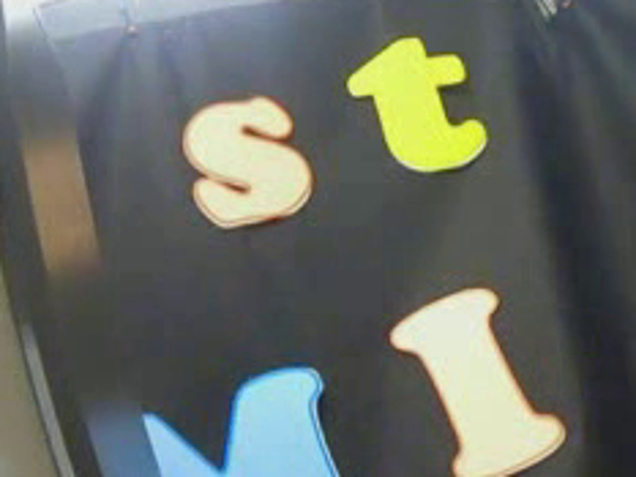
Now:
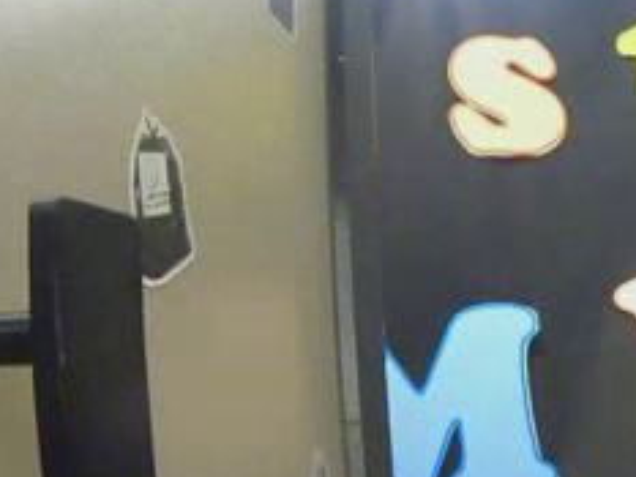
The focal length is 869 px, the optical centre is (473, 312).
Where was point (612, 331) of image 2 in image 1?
[396, 373]
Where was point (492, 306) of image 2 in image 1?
[273, 374]
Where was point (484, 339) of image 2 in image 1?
[272, 407]
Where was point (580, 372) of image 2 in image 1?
[372, 419]
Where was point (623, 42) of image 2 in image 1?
[354, 83]
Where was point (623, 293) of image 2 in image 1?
[399, 333]
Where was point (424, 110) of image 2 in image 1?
[168, 192]
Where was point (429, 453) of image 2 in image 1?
out of view
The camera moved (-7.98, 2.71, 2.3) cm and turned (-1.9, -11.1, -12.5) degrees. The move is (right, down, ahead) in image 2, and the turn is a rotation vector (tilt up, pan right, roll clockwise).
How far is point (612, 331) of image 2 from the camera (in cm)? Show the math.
Match in image 1: (396, 373)
Lens distortion: too large to triangulate
Depth by eye ≈ 113.5 cm
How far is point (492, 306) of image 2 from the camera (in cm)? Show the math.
Match in image 1: (273, 374)
Lens distortion: too large to triangulate
Depth by eye ≈ 112.0 cm
